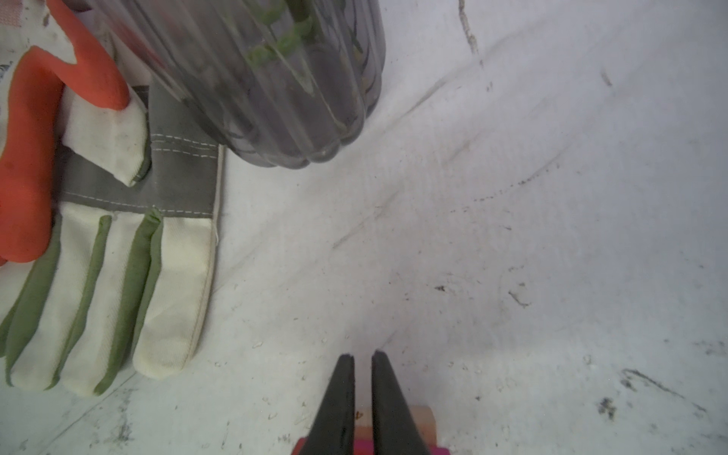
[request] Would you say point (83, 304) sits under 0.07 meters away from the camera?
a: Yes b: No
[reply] b
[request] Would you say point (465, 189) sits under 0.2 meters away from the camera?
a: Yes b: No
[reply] a
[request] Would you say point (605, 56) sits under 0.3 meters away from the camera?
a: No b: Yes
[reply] b
